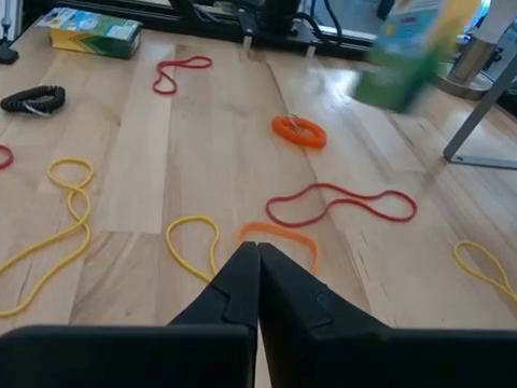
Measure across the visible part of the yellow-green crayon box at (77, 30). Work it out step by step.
Real span ≈ 12.2 cm
Edges: (38, 24), (139, 40)
Apparent span = √((139 − 38)² + (40 − 24)²) = 102 px
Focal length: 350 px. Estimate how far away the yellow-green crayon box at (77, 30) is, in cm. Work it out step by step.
Depth = focal length × real span ÷ apparent span = 350 × 12.2 ÷ 102 = 41.9 cm
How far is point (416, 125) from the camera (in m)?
0.452
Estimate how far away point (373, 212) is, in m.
0.303
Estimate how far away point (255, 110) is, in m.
0.404
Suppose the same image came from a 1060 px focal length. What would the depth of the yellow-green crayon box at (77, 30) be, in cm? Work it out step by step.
Depth = focal length × real span ÷ apparent span = 1060 × 12.2 ÷ 102 = 126.8 cm
